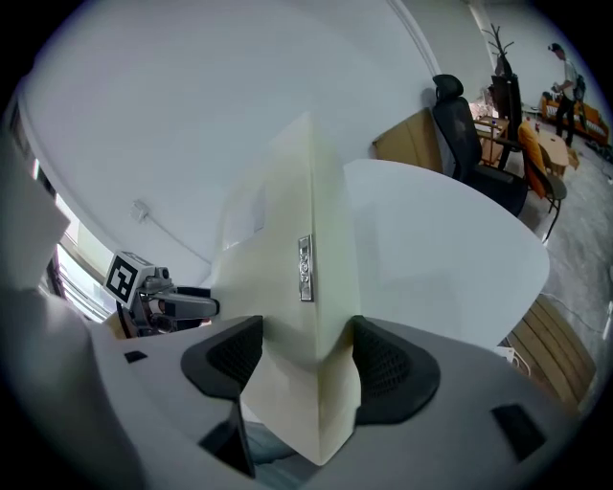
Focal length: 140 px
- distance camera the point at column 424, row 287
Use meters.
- Roughly 0.143 m from the viewpoint.
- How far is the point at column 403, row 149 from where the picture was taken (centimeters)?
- Its depth is about 65.8 cm.
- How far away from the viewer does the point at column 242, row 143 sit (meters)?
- I'd say 0.468 m.
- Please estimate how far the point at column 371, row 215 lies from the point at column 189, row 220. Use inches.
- 28.5 in or so.
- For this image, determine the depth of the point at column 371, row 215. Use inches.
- I'd estimate 10.5 in.
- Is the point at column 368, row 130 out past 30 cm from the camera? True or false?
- True
